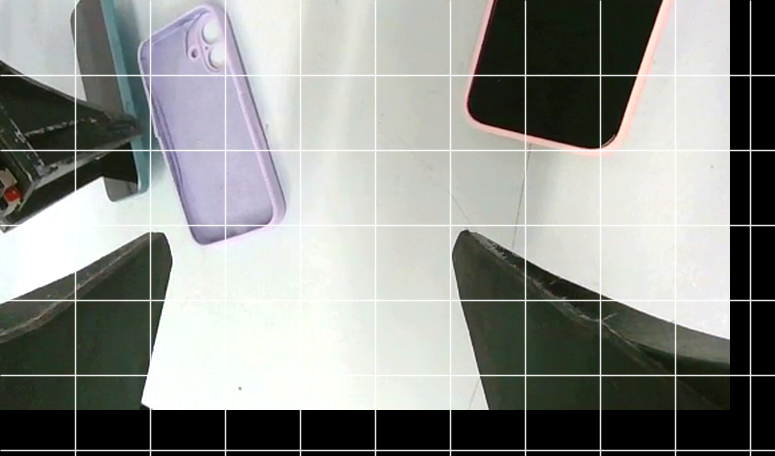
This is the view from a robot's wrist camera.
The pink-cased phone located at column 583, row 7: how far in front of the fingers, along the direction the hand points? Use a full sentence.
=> The fingertips would draw level with the pink-cased phone located at column 583, row 7 after a forward move of 12.8 cm.
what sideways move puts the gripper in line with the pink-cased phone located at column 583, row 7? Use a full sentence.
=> Laterally, the pink-cased phone located at column 583, row 7 lies away from the gripper tips by 12.2 cm to the right.
